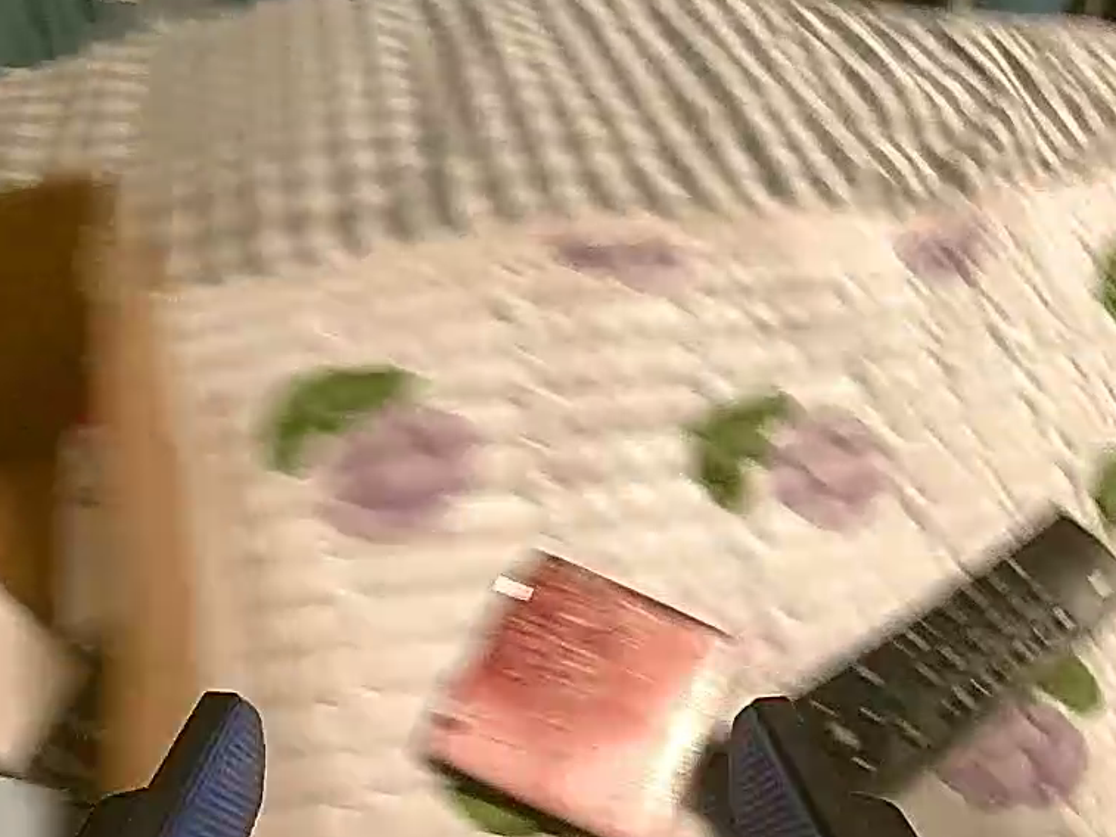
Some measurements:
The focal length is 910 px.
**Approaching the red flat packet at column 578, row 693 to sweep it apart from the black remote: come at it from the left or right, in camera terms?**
Right

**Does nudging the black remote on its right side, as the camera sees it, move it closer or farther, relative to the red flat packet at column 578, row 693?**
Closer

